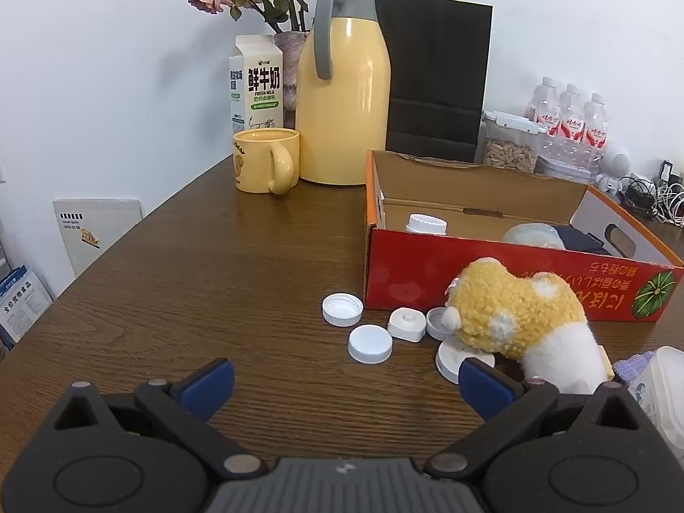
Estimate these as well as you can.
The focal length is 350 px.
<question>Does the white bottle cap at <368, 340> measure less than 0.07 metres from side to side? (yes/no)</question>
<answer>yes</answer>
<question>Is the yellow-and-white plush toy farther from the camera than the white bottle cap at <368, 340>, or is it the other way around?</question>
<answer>the white bottle cap</answer>
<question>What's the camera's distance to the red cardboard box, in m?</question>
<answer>0.248 metres</answer>
